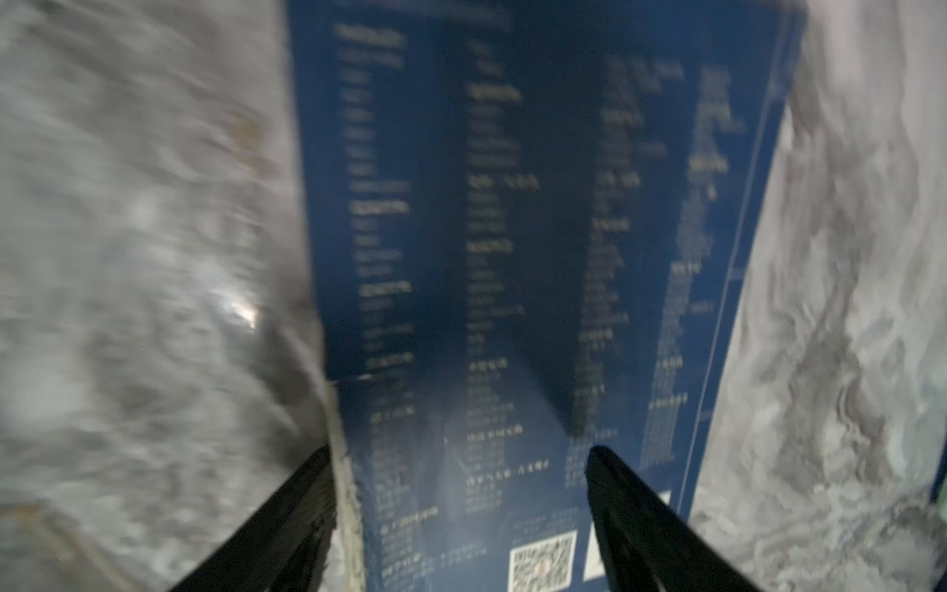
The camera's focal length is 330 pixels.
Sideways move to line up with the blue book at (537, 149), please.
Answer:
For the blue book at (537, 149): 1.7 centimetres right.
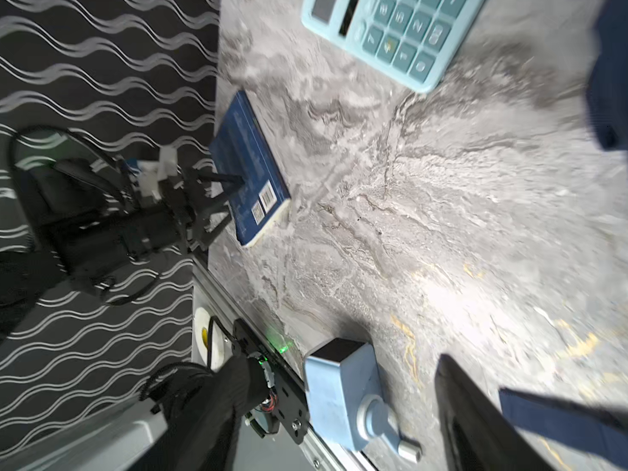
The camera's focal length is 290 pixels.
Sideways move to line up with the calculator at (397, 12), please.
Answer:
For the calculator at (397, 12): 4.1 centimetres right.
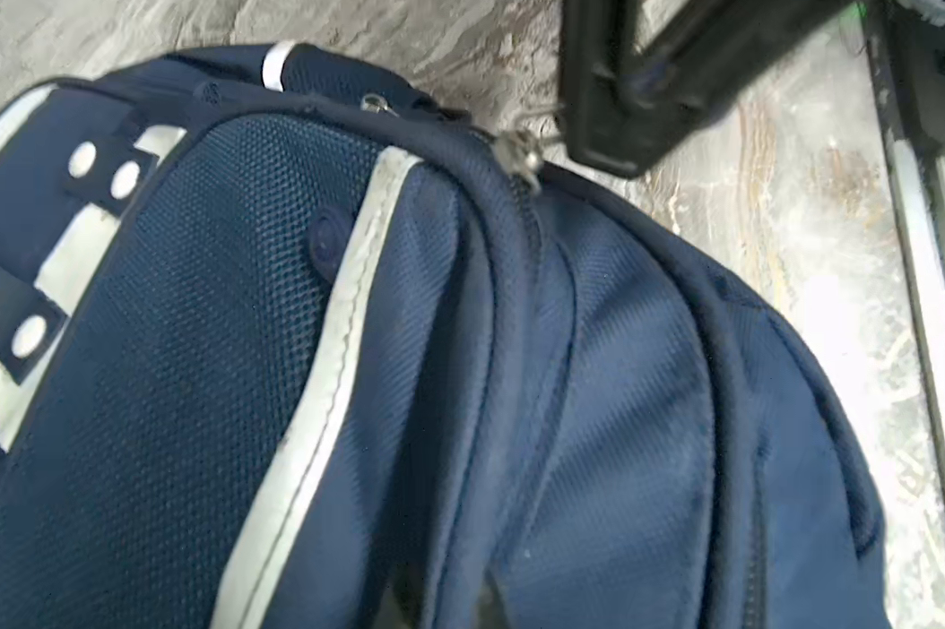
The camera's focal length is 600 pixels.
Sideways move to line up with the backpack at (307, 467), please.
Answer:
For the backpack at (307, 467): 2.5 centimetres left.
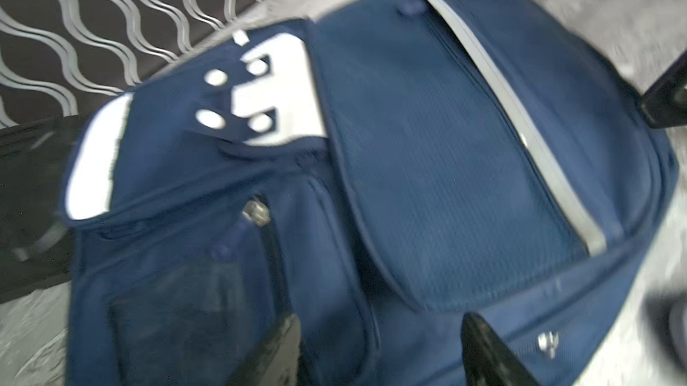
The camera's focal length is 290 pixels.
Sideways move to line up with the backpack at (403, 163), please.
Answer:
For the backpack at (403, 163): 1.1 centimetres right.
